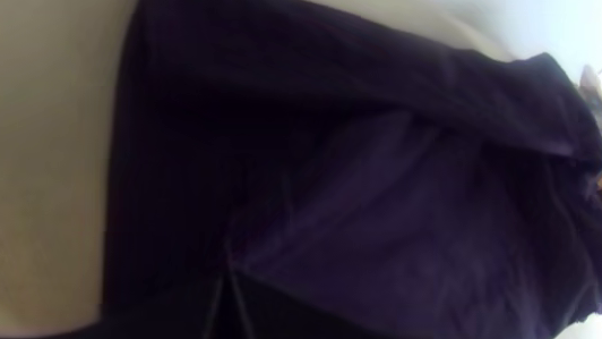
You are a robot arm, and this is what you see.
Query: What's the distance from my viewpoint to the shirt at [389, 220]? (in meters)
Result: 0.237 meters
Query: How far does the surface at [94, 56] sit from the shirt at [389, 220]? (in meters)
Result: 0.207 meters
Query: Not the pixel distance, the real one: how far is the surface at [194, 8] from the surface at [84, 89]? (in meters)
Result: 0.086 meters
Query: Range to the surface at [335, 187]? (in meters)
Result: 0.221 meters
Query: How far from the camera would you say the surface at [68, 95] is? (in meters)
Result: 0.183 meters
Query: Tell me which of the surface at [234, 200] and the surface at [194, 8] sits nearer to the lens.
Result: the surface at [234, 200]
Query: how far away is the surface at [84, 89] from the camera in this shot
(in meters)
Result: 0.190 meters
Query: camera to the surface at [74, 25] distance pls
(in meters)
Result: 0.208 meters
